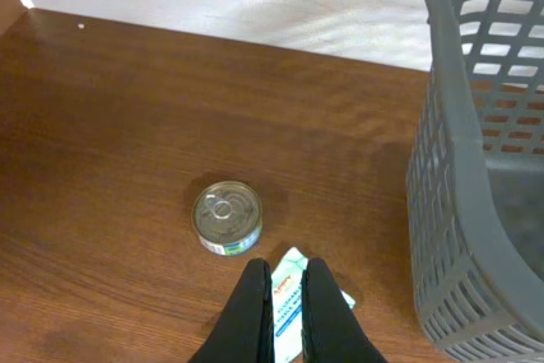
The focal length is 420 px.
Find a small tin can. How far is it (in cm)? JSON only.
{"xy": [228, 212], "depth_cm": 44.9}
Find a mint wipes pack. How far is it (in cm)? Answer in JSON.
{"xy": [287, 274], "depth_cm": 42.0}
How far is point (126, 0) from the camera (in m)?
0.649
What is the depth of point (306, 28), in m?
0.622
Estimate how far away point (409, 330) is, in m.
0.412
